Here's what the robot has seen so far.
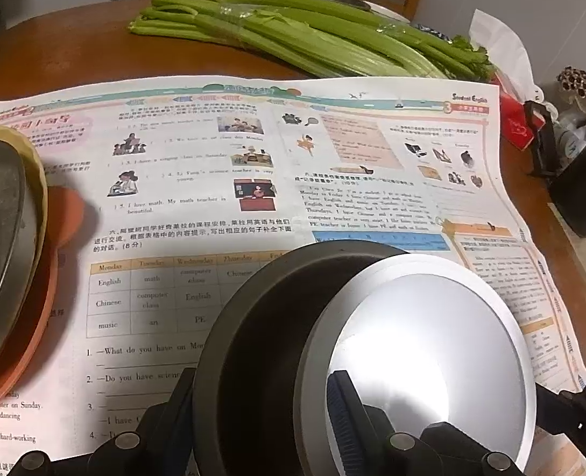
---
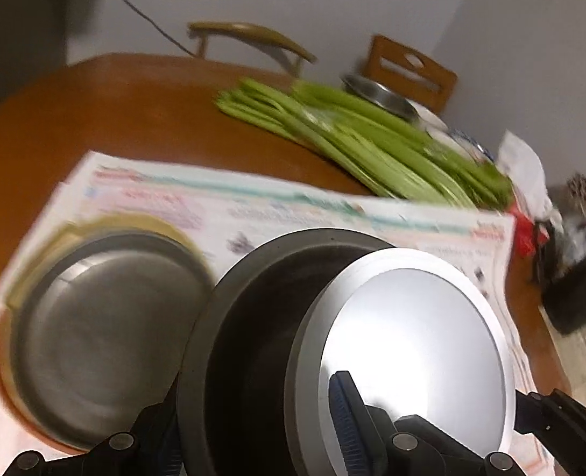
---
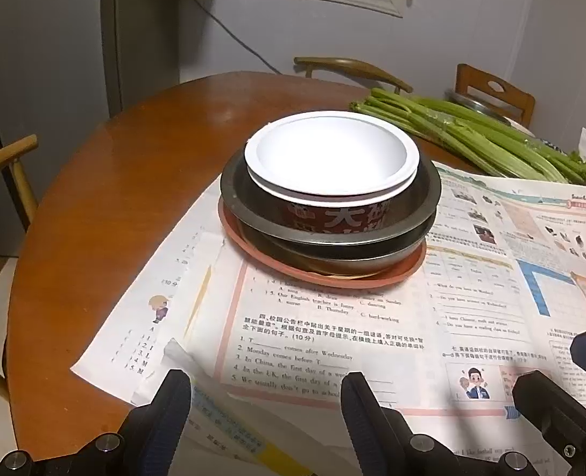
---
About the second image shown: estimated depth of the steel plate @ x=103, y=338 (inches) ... 6.8
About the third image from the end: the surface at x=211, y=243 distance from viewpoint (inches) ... 6.9
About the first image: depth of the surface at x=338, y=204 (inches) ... 8.6
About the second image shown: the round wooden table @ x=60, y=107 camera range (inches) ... 14.3
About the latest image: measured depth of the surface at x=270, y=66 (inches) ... 52.3
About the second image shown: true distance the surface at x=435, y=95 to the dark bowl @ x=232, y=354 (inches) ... 56.6
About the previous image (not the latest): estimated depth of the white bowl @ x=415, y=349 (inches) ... 5.7
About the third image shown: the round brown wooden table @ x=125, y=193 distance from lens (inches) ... 11.1
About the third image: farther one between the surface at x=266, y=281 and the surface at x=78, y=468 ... surface at x=266, y=281
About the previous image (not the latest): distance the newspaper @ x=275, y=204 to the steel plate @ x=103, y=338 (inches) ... 8.8
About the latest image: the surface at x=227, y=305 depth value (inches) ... 7.9
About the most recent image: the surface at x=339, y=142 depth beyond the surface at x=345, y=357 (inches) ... 2.0
